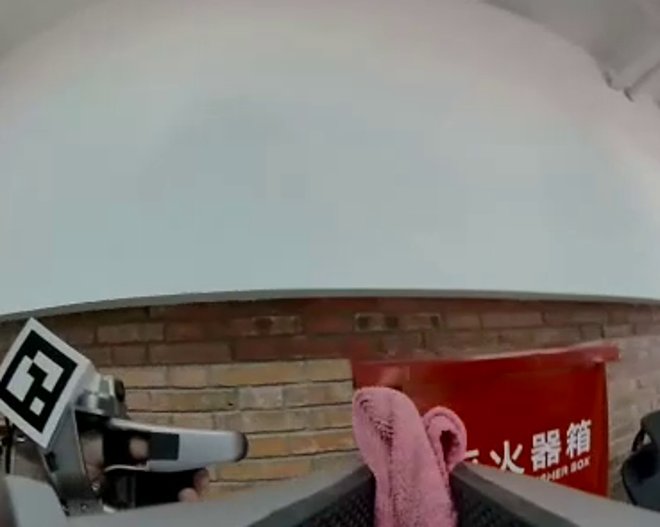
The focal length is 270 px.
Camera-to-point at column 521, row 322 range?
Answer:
66.1 cm
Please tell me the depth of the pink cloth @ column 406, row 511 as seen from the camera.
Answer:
6.8 cm
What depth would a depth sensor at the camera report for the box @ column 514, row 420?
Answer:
20.5 cm
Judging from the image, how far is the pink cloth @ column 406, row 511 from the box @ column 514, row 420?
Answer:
22.7 cm
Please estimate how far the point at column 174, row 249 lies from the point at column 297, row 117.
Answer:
42.4 cm
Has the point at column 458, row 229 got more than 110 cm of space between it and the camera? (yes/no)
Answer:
no
